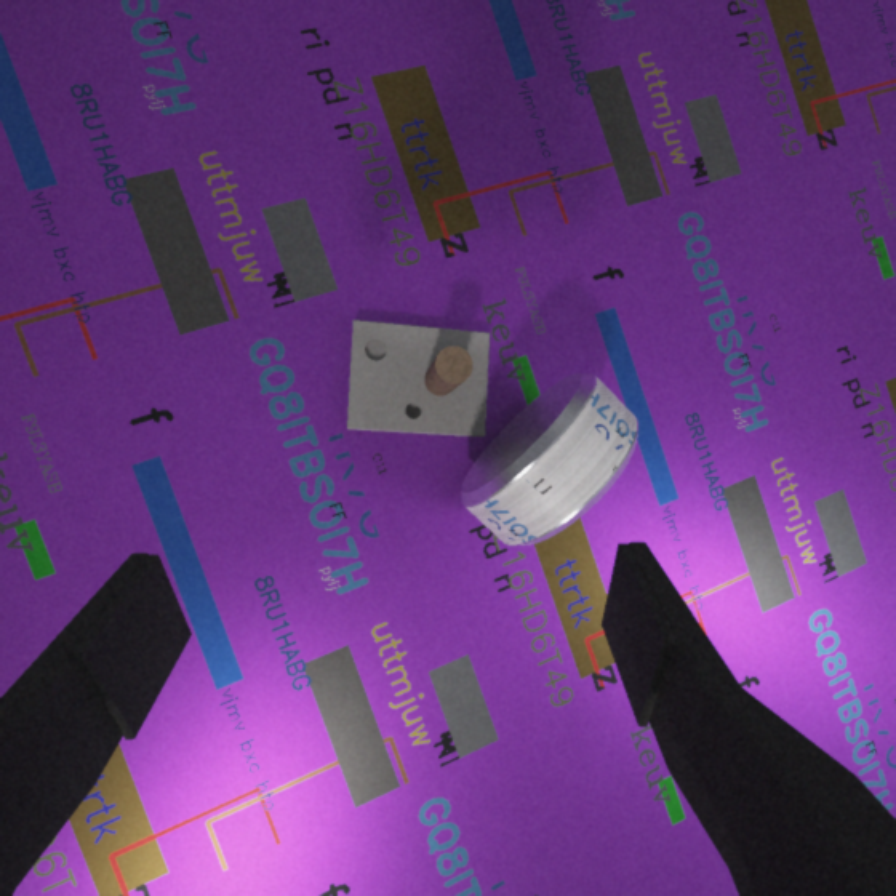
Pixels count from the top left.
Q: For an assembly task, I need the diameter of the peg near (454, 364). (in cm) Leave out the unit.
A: 1.7
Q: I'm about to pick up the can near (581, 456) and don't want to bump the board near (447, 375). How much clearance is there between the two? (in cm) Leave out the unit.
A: 0.5
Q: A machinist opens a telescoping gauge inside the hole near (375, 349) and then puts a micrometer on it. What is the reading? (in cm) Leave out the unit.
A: 1.1
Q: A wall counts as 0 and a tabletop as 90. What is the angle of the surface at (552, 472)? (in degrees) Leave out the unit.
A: 73
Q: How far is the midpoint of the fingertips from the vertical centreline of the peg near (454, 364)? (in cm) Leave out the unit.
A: 7.6
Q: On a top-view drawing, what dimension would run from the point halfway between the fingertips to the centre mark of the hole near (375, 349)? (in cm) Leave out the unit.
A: 8.3
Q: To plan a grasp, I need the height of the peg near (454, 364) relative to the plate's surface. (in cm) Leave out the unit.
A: 4.1
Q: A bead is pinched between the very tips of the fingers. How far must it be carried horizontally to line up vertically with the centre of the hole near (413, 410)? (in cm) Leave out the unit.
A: 5.5
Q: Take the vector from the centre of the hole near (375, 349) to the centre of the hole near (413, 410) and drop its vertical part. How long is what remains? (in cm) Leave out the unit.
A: 3.7
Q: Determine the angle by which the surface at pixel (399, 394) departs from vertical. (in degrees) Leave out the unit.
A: 90
